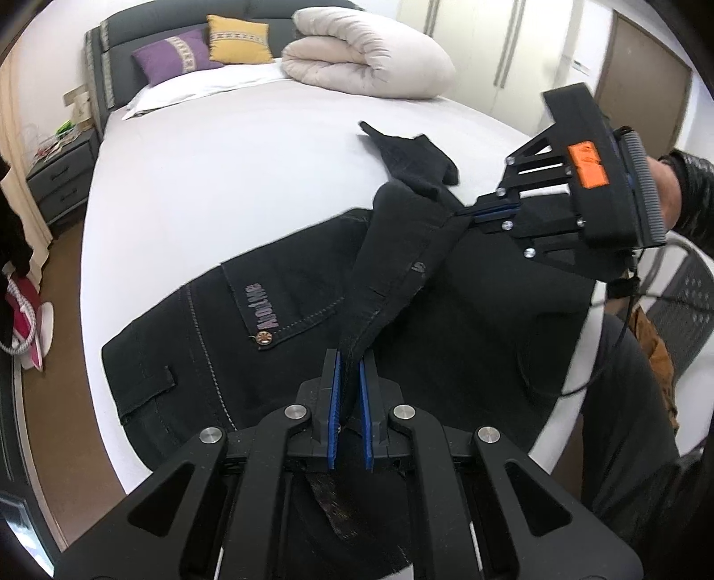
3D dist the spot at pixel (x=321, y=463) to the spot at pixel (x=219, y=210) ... 326 mm.
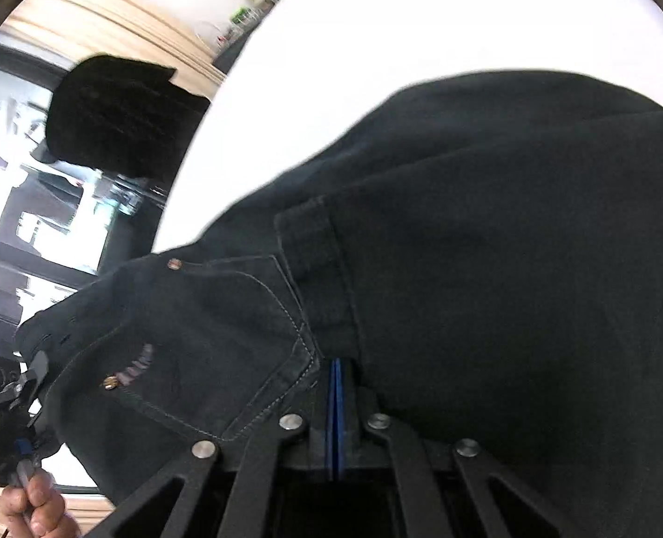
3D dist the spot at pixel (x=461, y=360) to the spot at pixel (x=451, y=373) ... 6 mm.
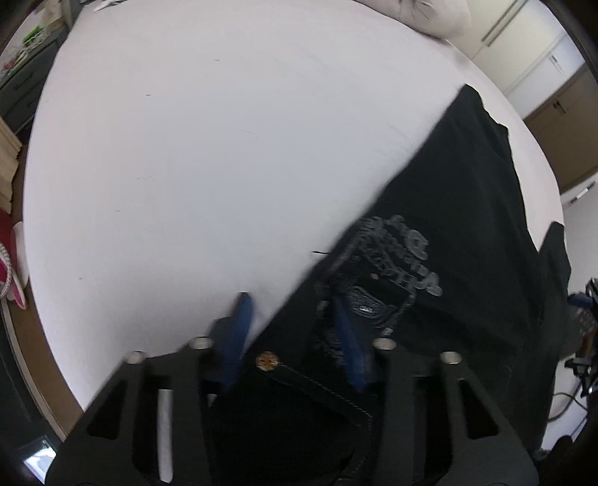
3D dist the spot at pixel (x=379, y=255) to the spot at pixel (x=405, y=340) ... 49 mm.
